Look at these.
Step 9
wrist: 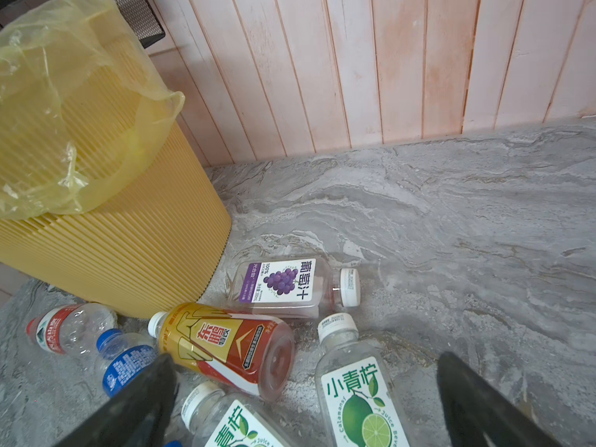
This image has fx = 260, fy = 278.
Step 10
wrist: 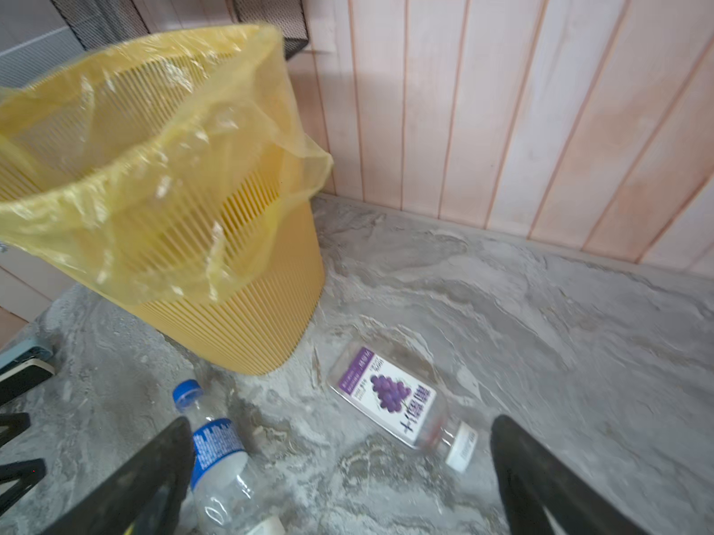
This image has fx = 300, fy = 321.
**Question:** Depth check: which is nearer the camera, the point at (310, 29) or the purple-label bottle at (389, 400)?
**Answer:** The purple-label bottle at (389, 400).

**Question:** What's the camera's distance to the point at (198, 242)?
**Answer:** Roughly 19.5 centimetres.

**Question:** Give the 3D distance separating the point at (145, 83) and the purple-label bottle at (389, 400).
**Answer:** Roughly 42.6 centimetres.

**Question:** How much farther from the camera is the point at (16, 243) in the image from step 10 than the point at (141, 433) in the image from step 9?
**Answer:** 7.7 centimetres.

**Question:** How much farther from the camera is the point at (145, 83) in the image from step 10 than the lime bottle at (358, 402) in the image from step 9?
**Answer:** 10.6 centimetres.

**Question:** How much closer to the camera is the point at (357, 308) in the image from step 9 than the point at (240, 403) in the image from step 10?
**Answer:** 6.4 centimetres.

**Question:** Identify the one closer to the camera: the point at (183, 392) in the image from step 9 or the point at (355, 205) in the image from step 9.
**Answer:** The point at (183, 392) in the image from step 9.

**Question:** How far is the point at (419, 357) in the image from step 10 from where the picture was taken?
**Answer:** Roughly 38.0 centimetres.

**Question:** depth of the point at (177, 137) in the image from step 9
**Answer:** Roughly 35.0 centimetres.

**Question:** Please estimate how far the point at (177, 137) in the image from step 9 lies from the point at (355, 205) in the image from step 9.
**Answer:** Roughly 26.8 centimetres.

